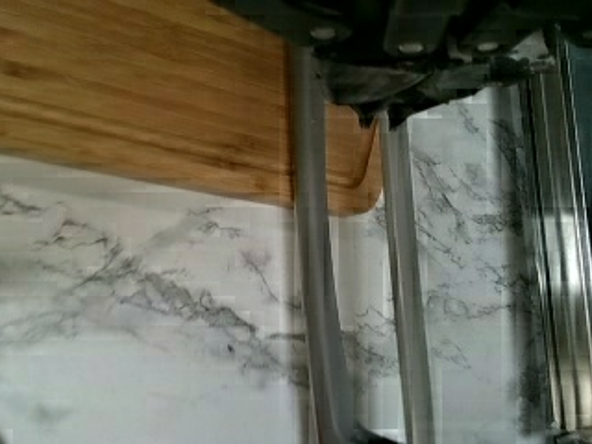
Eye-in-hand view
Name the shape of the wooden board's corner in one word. Rounded
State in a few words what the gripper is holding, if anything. Nothing that can be seen
How far back from the lens is the spot at (315, 278)? 0.30 m
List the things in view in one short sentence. A wooden board, a white marble-patterned surface, a shiny metal edge, and a dark gripper with two grey fingers are in view.
